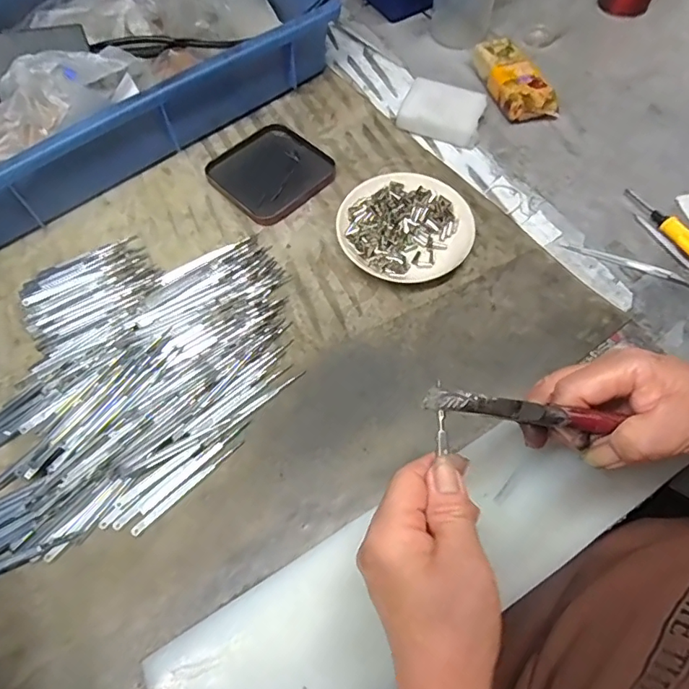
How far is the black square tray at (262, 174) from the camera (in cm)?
51.0
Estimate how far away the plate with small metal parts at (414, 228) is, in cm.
45.9
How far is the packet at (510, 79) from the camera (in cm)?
54.1
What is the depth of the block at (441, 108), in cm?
53.1
